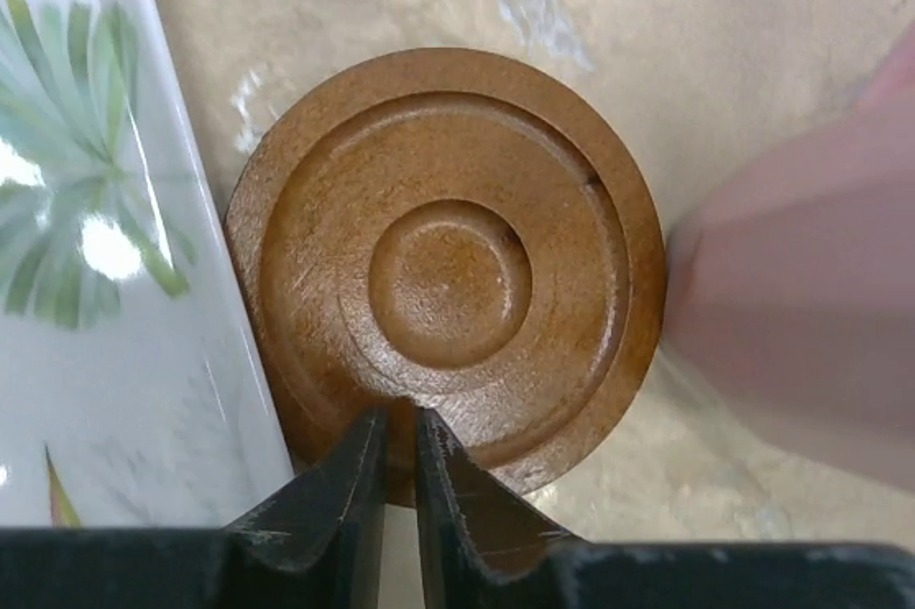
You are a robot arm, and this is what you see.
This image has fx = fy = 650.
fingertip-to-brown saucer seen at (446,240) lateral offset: 0.5 inches right.
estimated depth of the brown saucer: 6.1 inches.
